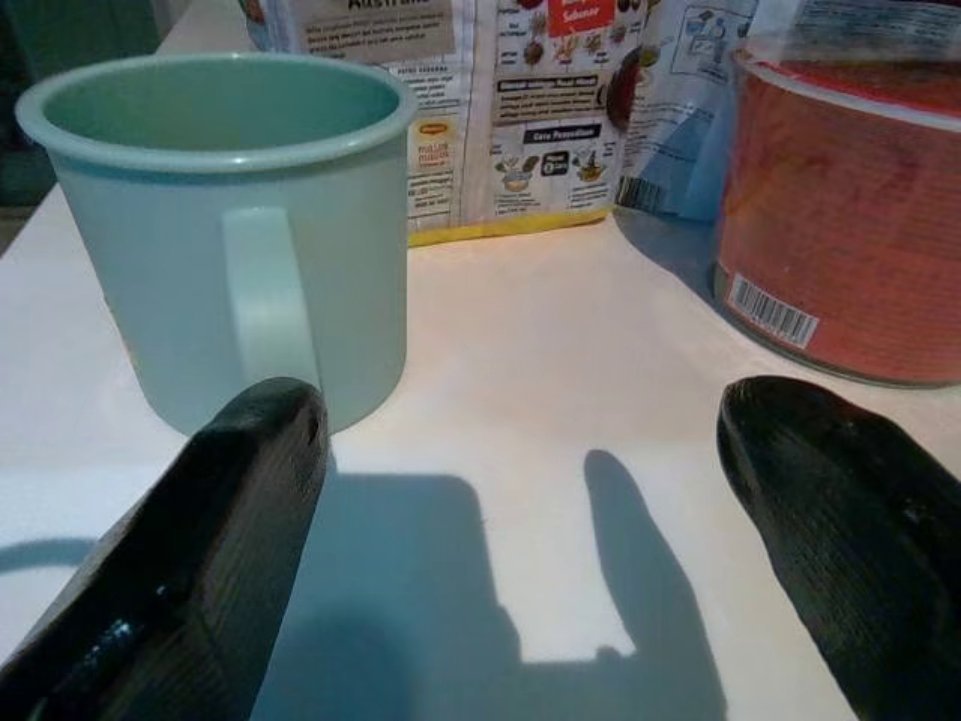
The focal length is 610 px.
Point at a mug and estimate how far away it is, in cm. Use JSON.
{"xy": [225, 227], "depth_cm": 11.2}
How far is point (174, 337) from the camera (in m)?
0.132
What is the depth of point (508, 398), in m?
0.176
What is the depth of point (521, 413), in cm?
17.1
